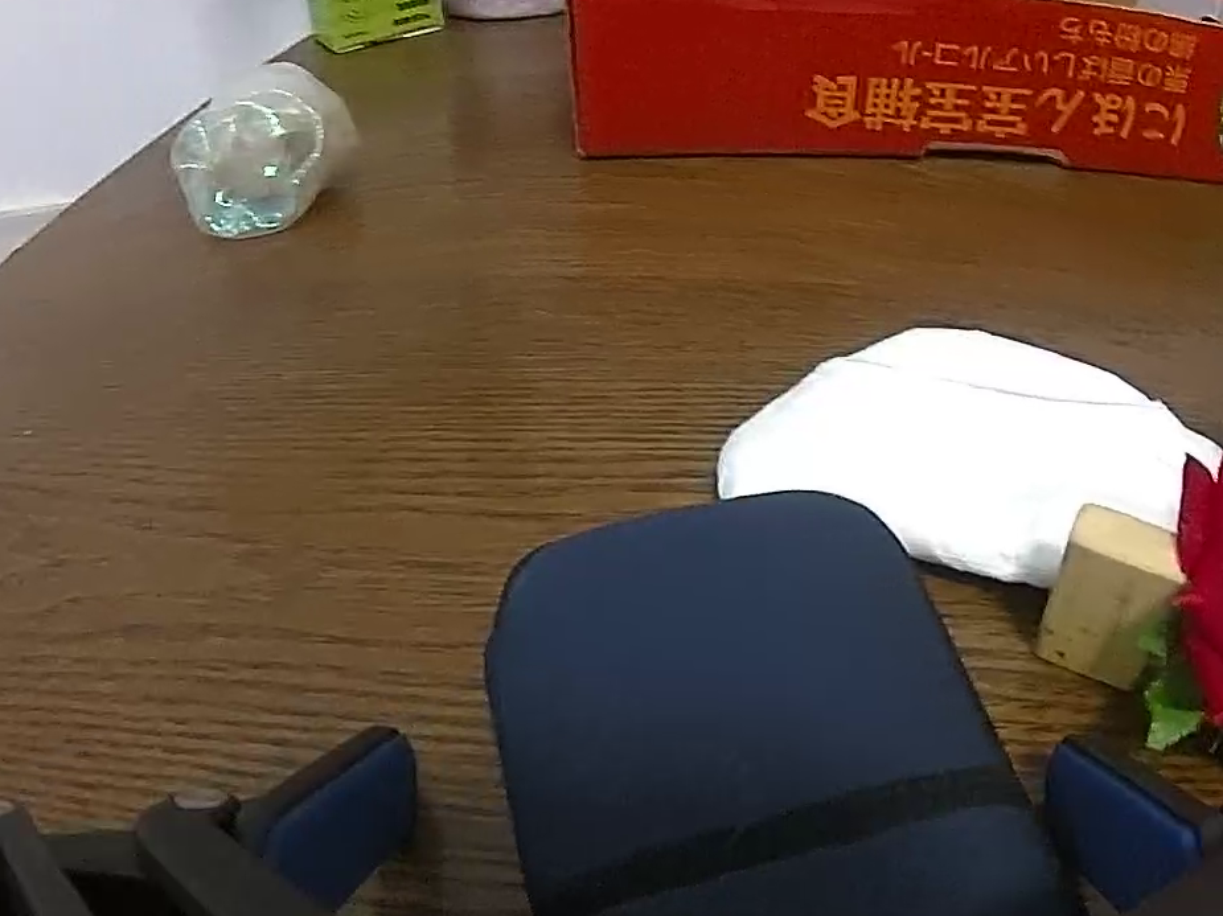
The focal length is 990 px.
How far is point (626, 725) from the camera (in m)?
0.135
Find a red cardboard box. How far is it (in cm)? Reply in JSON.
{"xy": [710, 35], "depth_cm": 32.5}
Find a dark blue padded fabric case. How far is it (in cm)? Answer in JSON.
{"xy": [762, 787], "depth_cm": 12.6}
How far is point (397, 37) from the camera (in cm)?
53.3
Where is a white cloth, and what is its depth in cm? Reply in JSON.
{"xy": [975, 440], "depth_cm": 20.2}
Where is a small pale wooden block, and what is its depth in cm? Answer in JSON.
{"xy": [1121, 571], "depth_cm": 15.3}
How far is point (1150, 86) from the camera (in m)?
0.339
